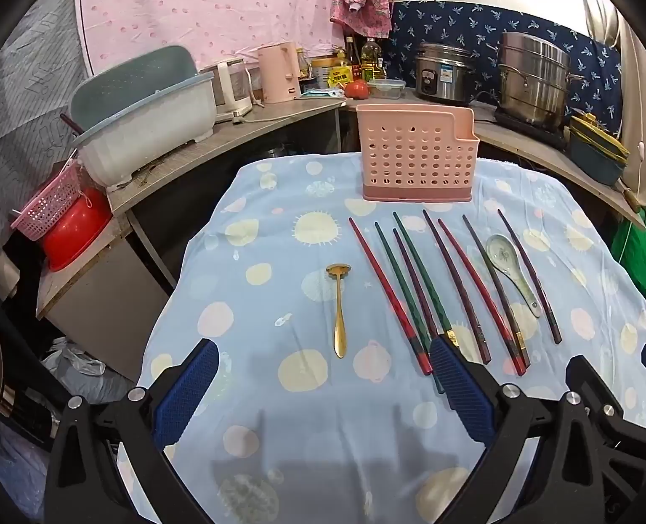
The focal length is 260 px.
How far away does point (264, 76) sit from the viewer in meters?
0.772

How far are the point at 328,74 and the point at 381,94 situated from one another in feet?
0.860

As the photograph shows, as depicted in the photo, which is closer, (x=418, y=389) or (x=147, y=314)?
(x=418, y=389)

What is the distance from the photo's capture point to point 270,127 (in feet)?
1.959

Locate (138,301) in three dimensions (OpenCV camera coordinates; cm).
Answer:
(-49.1, 10.4, 55.6)

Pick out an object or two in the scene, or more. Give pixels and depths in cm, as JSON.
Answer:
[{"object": "perforated utensil holder", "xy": [416, 154], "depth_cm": 33.1}, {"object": "tablecloth", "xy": [279, 430], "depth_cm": 17.8}]

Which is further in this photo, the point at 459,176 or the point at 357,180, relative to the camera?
the point at 357,180

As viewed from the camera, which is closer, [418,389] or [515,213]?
[418,389]

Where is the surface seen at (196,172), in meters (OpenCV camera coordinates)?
(-0.447, -0.320, 0.802)

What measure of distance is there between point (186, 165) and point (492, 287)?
591 millimetres

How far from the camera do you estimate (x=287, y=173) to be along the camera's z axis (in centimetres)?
46.6

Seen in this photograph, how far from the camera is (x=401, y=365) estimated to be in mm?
213

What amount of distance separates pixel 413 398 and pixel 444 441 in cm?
4.9

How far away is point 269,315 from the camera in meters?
0.266

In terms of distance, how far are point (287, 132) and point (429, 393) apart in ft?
3.095

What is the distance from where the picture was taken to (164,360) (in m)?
0.230

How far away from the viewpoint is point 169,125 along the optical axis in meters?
0.486

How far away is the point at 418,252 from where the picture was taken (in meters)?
0.307
